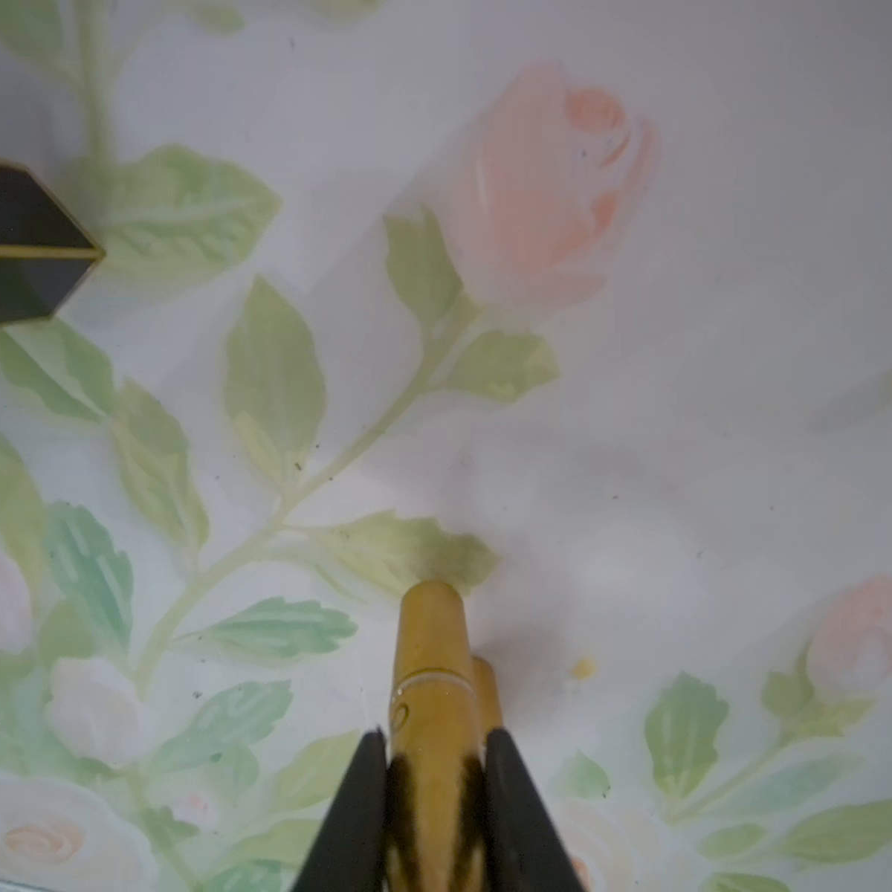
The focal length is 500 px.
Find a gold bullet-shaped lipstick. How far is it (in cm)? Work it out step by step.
Position in the image: (434, 713)
Edges: (390, 737), (482, 737)
Apparent span = 482 - 390 = 92 px
True span ≈ 1.7 cm
Distance from the camera = focal length · true span / apparent span = 500 · 1.7 / 92 = 9.2 cm
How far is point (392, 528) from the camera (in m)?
0.144
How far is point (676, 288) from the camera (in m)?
0.122
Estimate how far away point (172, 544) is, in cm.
14.5
